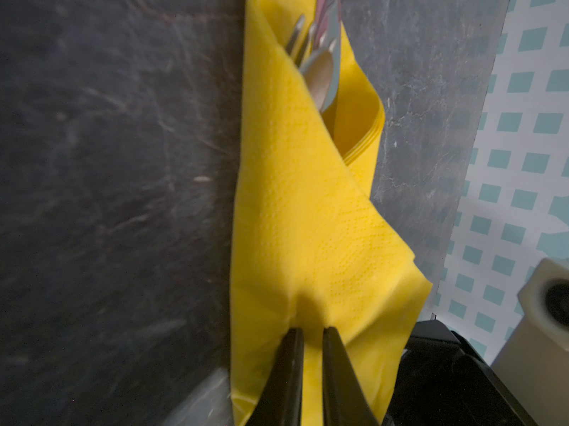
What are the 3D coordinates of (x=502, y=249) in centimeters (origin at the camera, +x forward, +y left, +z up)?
(40.6, -41.0, -6.5)

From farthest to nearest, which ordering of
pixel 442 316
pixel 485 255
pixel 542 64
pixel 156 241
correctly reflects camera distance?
pixel 442 316 → pixel 485 255 → pixel 542 64 → pixel 156 241

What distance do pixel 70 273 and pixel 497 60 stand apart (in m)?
0.587

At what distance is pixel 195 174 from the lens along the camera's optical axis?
0.068 m

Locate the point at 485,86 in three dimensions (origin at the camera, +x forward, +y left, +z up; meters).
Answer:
(0.338, -0.320, 0.188)

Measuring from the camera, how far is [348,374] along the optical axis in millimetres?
69

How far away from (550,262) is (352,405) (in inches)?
5.08

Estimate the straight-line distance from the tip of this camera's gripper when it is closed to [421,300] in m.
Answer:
0.068

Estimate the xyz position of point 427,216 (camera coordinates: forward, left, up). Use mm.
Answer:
(262, -168, -3)

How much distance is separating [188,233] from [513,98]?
546 millimetres

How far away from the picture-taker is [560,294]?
10.2 cm

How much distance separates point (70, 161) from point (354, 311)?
0.339ft

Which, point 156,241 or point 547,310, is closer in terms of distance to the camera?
point 156,241

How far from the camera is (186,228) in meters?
0.070

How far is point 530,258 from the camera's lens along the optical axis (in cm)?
37.7

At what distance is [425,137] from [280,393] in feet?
0.673

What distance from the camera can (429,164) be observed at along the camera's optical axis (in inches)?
8.55

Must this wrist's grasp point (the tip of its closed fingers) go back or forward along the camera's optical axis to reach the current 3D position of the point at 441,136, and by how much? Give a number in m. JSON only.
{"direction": "forward", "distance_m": 0.133}

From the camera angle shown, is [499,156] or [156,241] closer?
[156,241]

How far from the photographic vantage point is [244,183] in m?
0.072

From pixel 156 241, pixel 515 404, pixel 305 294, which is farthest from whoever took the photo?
pixel 515 404

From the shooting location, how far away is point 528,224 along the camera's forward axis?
0.372 m

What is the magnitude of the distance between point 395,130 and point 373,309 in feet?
0.347

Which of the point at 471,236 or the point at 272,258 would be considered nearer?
the point at 272,258

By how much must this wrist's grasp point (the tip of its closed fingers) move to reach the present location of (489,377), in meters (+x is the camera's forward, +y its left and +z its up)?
(0.028, -0.104, -0.038)

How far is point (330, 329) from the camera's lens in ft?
0.294

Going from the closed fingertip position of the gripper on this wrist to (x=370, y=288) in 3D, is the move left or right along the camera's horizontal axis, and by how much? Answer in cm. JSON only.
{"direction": "right", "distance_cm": 2.9}
